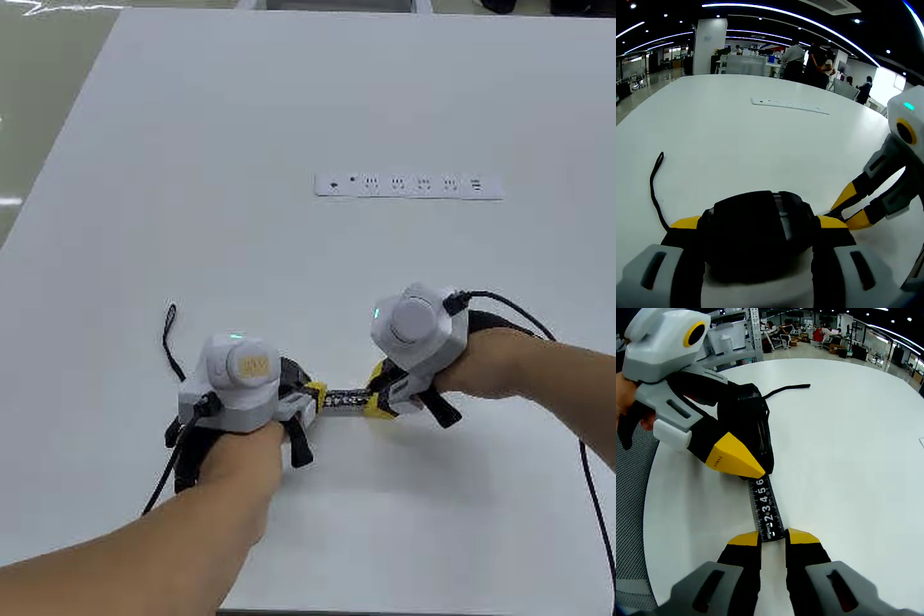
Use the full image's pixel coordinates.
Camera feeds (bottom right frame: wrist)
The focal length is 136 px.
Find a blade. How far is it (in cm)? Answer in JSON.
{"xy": [765, 504], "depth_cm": 12.3}
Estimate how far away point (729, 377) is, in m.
0.32
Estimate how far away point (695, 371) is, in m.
0.11
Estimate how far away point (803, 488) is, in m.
0.14
